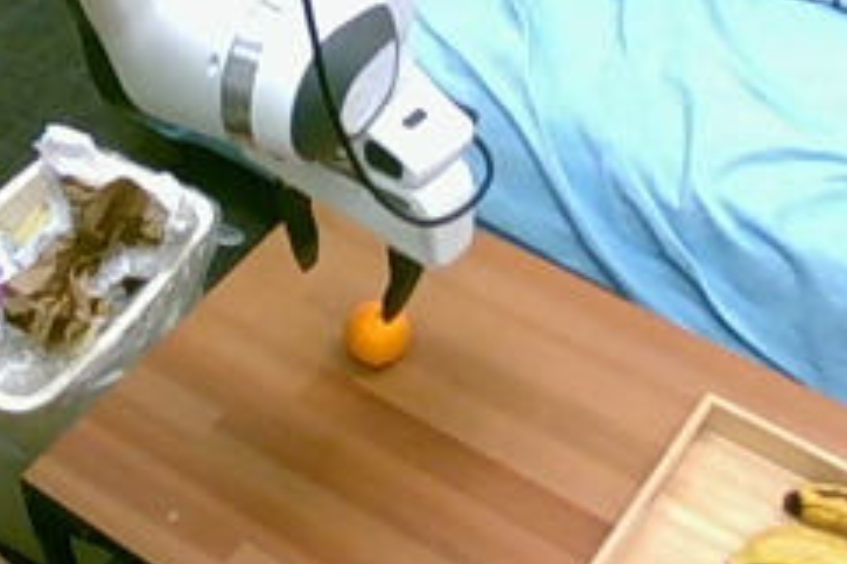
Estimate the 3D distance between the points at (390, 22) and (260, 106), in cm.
9.9
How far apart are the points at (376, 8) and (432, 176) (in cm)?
13.3
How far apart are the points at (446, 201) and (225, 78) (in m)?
0.198
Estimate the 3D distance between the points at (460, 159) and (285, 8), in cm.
19.2
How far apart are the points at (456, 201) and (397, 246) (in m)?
0.079
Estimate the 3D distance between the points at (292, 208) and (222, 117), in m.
0.258
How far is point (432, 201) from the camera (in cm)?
93.8
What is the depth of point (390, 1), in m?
0.864
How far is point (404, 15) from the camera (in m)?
0.888
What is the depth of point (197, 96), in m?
0.834
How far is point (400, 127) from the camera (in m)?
0.930
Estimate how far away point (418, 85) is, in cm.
95.2
